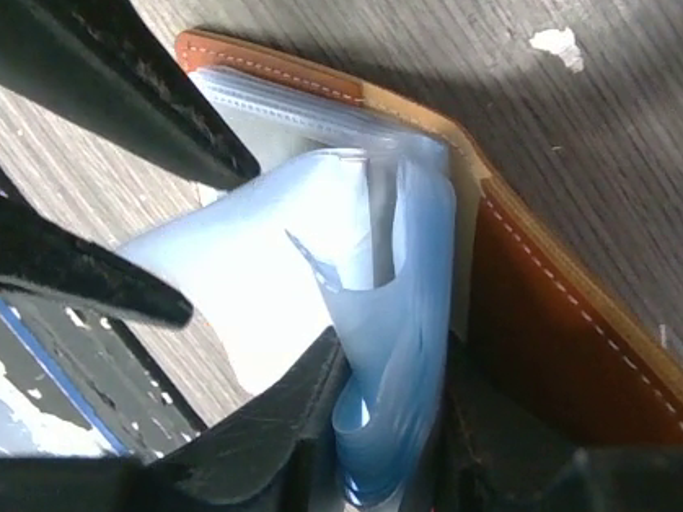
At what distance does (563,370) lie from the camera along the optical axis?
0.343 ft

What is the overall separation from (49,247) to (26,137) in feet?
0.503

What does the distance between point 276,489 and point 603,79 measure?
0.093m

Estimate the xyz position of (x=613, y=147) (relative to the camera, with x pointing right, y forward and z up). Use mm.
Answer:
(51, 127, 20)

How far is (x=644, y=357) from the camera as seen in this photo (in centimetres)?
9.7

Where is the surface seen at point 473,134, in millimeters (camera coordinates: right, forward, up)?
(27, 143, 25)

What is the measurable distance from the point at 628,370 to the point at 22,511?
8.5 centimetres

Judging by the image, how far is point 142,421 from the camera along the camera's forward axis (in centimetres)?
29.3

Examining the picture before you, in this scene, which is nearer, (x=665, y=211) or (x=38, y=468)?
(x=38, y=468)

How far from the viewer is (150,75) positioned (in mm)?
109

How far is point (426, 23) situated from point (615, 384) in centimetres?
7.7

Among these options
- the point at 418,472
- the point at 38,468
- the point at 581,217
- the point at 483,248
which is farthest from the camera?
the point at 581,217

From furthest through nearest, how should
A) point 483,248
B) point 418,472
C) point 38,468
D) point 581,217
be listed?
point 581,217 → point 483,248 → point 418,472 → point 38,468

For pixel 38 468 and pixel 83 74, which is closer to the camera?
pixel 38 468

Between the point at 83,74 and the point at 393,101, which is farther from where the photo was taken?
the point at 393,101

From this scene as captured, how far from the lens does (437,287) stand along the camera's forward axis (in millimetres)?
104

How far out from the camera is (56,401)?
1.058 ft

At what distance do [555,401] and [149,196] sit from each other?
0.478 feet

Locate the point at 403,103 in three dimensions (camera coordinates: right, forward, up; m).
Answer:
(0.013, 0.140, 0.030)

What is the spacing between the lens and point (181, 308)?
4.82 inches

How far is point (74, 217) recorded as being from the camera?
24.4cm

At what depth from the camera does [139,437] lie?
0.301 meters

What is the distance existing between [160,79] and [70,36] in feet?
0.048
